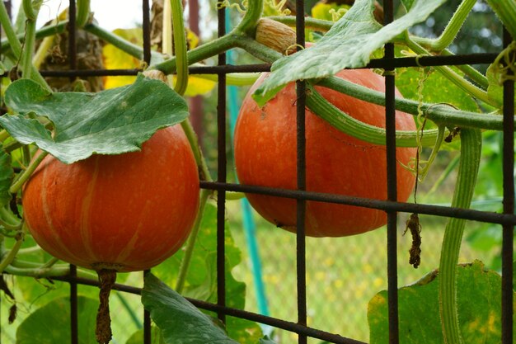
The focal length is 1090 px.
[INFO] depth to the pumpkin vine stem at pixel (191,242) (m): 1.282
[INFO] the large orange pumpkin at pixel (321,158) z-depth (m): 1.125
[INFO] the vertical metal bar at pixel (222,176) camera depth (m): 1.196
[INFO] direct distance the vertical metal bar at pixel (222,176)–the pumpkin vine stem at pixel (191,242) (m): 0.122
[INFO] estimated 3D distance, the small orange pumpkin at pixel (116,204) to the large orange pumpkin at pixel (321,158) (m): 0.216
